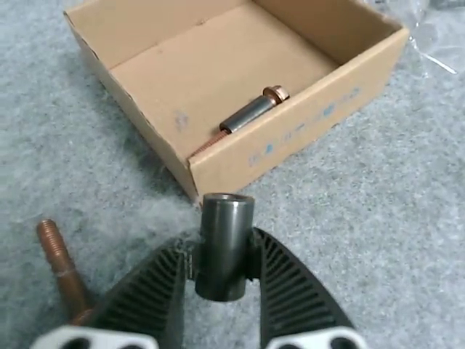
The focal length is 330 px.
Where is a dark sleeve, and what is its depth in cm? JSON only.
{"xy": [226, 211], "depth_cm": 11.9}
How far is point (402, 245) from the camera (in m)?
0.175
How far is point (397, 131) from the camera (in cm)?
21.4
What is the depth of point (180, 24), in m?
0.263
